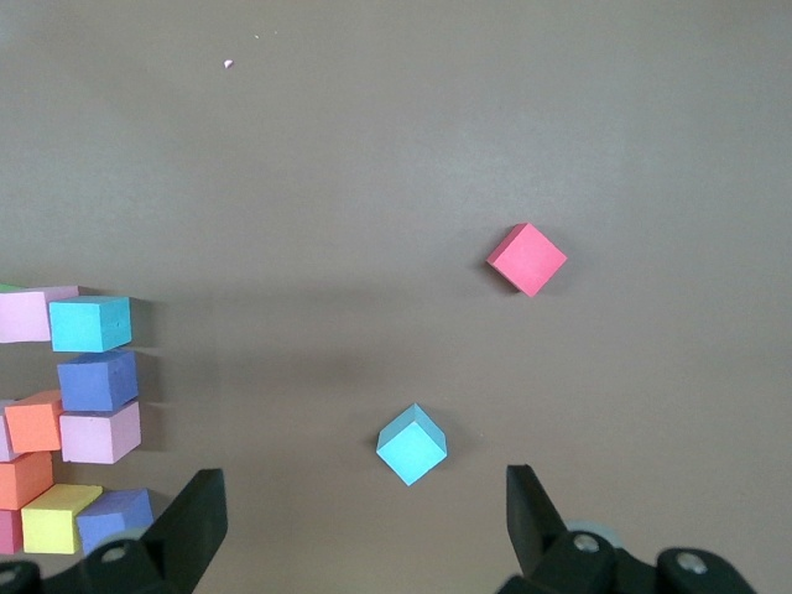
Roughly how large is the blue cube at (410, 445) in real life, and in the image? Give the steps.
Physical size ≈ 7.6 cm
Edge pixels: (390, 465), (435, 423)
Apparent size = √((435 - 390)² + (465 - 423)²) = 62 px
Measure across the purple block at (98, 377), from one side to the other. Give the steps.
Physical size ≈ 7.1 cm
Edge pixels: (95, 353), (102, 411)
Apparent size = √((102 - 95)² + (411 - 353)²) = 58 px
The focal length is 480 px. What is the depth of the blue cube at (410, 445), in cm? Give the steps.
Distance = focal length × physical size / apparent size = 480 × 7.6 / 62 = 58.8 cm
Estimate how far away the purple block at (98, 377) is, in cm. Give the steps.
Distance = focal length × physical size / apparent size = 480 × 7.1 / 58 = 58.8 cm
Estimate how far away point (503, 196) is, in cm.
57.5
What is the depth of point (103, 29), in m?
0.56
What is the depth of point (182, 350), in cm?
61.8
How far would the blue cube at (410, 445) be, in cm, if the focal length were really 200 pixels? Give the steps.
Distance = focal length × physical size / apparent size = 200 × 7.6 / 62 = 24.5 cm
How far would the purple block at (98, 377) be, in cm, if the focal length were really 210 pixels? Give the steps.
Distance = focal length × physical size / apparent size = 210 × 7.1 / 58 = 25.7 cm
